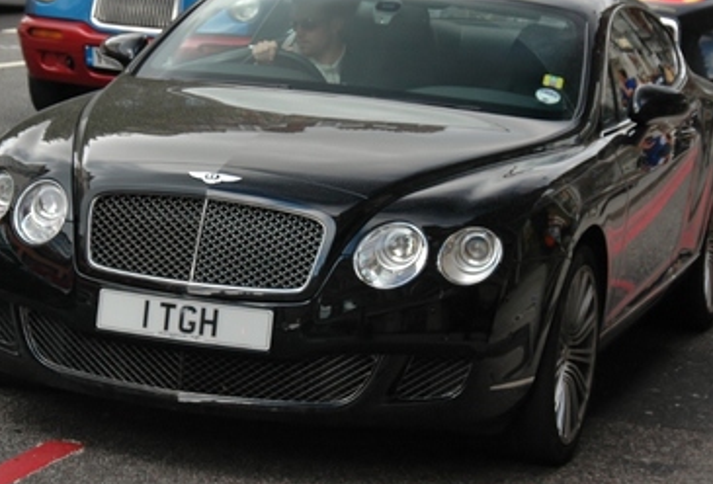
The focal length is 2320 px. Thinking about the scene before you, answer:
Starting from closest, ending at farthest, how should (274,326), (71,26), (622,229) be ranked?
(274,326) < (622,229) < (71,26)

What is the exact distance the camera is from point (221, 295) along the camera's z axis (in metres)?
6.12

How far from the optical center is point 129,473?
6170mm

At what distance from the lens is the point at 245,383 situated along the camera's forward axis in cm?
620

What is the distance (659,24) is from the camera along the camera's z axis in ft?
29.1

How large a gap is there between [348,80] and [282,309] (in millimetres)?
1519

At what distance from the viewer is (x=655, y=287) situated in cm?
786

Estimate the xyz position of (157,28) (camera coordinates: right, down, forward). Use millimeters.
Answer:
(-1208, -1297, 14054)

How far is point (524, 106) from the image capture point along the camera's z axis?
7308 millimetres

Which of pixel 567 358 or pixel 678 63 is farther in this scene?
pixel 678 63

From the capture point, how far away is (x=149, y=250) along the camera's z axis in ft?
20.4

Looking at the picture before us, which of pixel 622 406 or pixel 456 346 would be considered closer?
pixel 456 346

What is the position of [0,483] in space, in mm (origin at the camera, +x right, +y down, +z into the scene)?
(-920, 625, 6007)

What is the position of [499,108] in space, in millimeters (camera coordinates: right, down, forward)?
(447, -419, 7283)

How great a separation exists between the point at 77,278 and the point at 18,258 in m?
0.23

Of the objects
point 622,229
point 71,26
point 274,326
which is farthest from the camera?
point 71,26

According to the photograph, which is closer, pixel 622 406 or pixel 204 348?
pixel 204 348

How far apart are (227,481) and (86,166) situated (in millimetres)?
979

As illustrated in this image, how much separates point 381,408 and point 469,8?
1.92 metres

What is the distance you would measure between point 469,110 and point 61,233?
4.99 feet

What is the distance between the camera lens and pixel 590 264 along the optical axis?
681 cm

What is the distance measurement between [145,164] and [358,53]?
1350 millimetres

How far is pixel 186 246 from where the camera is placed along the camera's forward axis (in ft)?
20.3
